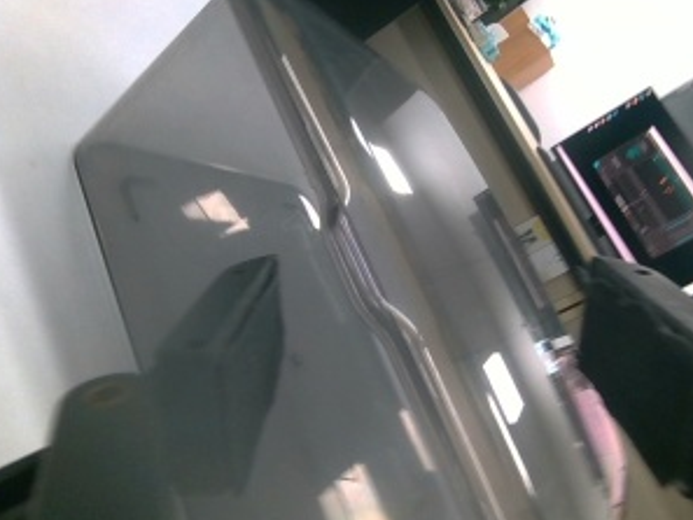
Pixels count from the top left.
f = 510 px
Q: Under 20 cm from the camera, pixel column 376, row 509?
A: yes
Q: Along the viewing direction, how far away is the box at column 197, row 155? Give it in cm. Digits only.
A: 17.0
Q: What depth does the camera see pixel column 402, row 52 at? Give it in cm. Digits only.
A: 156.1
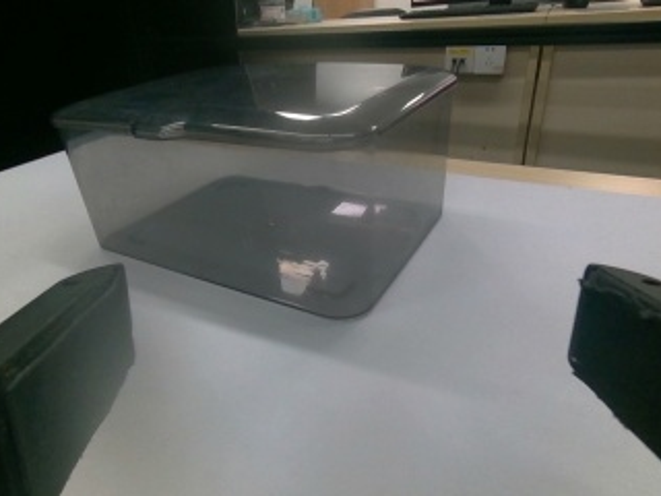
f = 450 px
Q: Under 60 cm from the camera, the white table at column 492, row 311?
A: yes
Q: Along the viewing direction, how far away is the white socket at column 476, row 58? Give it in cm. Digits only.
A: 134.6
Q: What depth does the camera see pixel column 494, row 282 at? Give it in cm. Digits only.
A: 26.8
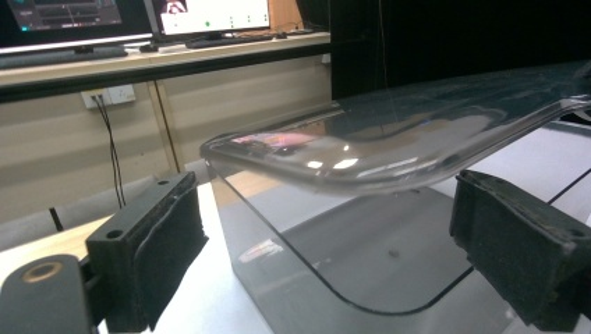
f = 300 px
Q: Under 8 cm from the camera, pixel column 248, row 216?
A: no
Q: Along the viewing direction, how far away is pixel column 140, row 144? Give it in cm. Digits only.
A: 127.7
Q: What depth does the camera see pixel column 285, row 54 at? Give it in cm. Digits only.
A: 113.0
